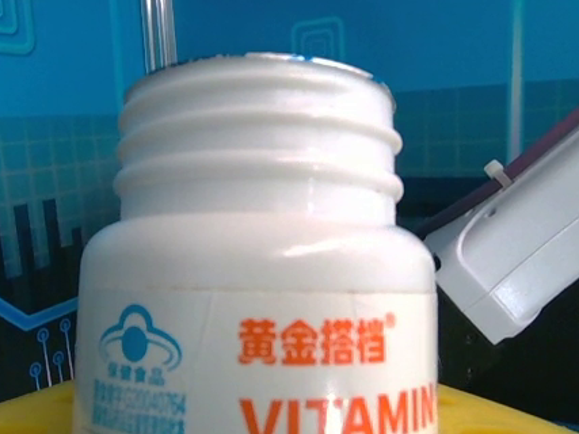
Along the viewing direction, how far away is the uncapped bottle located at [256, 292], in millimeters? 52 mm
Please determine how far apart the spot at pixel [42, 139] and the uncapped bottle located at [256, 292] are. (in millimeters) 679 mm
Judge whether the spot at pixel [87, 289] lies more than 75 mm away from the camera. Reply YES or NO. NO
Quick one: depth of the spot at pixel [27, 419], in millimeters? 68 mm
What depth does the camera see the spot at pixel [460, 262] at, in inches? 10.5 in
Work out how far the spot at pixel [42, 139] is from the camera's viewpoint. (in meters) 0.645 m
